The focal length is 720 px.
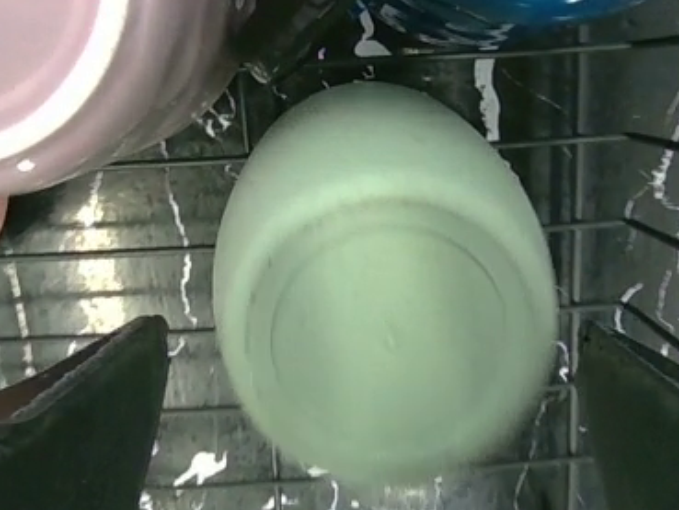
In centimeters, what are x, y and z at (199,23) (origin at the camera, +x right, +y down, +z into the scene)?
(-2.6, -4.3, 13.4)

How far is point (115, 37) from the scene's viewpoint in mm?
119

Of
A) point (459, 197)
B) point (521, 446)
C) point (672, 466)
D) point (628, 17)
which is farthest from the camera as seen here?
point (521, 446)

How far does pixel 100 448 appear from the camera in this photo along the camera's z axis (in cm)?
9.5

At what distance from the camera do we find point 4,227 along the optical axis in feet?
0.783

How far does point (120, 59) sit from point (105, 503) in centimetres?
6.9

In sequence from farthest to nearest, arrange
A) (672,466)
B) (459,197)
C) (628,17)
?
(628,17)
(459,197)
(672,466)

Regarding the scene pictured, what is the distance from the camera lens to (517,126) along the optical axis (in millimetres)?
231

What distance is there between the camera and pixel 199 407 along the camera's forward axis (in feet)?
0.833

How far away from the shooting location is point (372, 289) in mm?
112

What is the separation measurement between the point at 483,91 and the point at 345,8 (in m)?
0.098

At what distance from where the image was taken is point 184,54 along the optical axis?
0.132 m

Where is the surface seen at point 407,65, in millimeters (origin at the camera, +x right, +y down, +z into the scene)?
(22, -60, 227)

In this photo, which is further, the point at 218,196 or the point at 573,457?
the point at 218,196

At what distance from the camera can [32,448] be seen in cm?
8.8

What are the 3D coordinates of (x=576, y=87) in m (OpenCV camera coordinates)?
(0.077, -0.054, 0.228)

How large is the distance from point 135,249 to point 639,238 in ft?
0.555

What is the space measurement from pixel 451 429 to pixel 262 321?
3.6cm

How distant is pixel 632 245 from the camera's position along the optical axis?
0.241m

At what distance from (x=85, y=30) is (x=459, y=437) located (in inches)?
3.59

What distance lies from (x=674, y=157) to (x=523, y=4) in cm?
13.9

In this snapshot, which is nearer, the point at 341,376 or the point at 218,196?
the point at 341,376

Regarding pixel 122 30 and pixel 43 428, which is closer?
pixel 43 428
